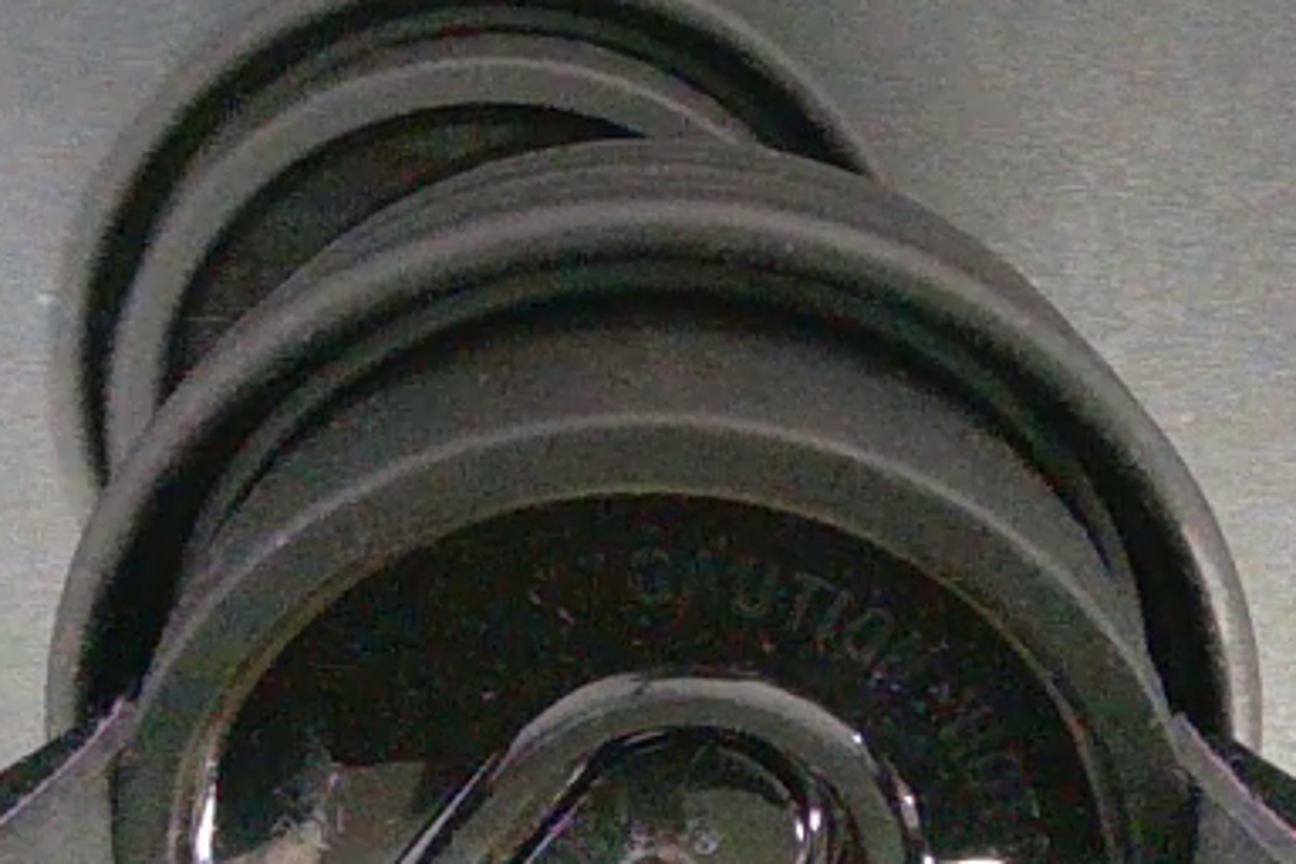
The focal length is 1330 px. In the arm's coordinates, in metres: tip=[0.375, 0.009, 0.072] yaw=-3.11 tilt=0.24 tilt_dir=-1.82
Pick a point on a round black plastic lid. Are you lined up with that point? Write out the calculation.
Round black plastic lid: at (676, 639)
Going straight down, the gripper lands at: (653, 802)
Error right in the picture ≈ 0.001 m
Error up in the picture ≈ 0.017 m
Picture right, in the arm's axes = (cos(yaw), sin(yaw)) = (cos(-3.11), sin(-3.11)) = (-1.000, -0.032)
Picture up, in the arm's axes = (-sin(yaw), cos(yaw)) = (0.032, -1.000)
Move = error right × picture right + error up × picture up = 0.001 × (-1.000, -0.032) + 0.017 × (0.032, -1.000) = (0.000, -0.017) m
Goal = tip + move = (0.375, 0.009) + (0.000, -0.017) = (0.375, -0.008) m
Length of the move = √(0.000² + (-0.017)²) = 0.017 m
Lined up (within 0.02 m)? 0.017 < 0.02, so yes
